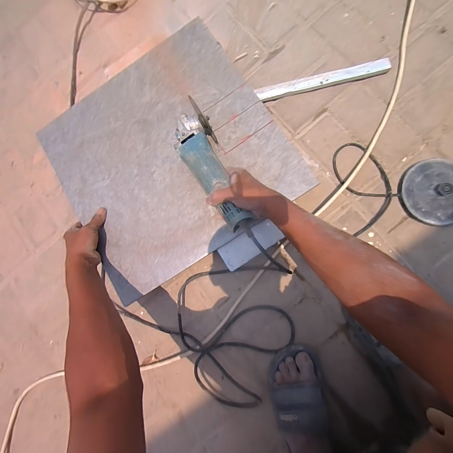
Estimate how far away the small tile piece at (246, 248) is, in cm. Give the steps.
Edge pixels: (224, 261), (277, 227)
Physical size ≈ 13.7 cm
Size in the image = √((277 - 224)² + (261 - 227)²) = 63 px
Focal length ≈ 210 px
Depth = focal length · physical size / size in the image = 210 · 13.7 / 63 = 45.7 cm
